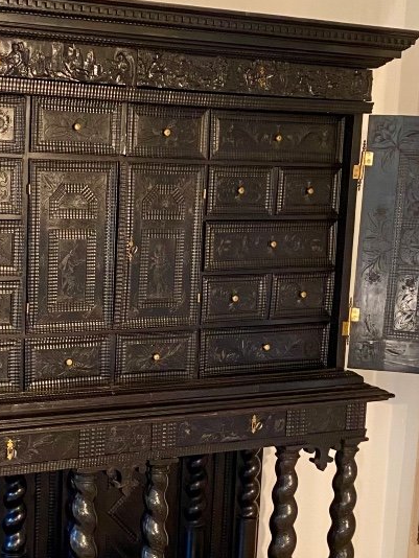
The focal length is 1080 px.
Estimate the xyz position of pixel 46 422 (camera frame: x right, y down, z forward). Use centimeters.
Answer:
(-39, 35, 258)

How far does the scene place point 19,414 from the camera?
8.38 feet

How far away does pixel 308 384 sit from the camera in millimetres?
3050

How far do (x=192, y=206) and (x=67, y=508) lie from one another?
0.97 m

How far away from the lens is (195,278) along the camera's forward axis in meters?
2.84

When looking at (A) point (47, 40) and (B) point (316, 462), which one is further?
(B) point (316, 462)

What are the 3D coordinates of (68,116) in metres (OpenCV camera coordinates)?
(-0.34, -0.39, 2.59)

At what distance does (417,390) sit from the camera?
152 inches

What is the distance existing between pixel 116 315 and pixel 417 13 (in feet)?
5.71

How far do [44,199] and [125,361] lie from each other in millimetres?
469

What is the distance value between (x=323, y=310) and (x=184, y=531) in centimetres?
89

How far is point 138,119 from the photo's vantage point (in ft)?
8.85

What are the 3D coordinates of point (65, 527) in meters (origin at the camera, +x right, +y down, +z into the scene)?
(-0.43, 0.74, 3.18)

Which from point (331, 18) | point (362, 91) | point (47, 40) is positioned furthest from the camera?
point (331, 18)

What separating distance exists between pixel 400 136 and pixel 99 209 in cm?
93

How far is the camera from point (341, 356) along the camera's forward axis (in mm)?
3125

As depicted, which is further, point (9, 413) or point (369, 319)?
point (369, 319)

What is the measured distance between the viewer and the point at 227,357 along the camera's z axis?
292 cm

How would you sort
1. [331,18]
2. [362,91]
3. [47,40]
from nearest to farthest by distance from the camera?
[47,40]
[362,91]
[331,18]

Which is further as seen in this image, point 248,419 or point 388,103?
point 388,103

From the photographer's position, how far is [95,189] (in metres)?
2.66

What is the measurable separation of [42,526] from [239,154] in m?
1.23

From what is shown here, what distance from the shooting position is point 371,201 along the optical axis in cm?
314
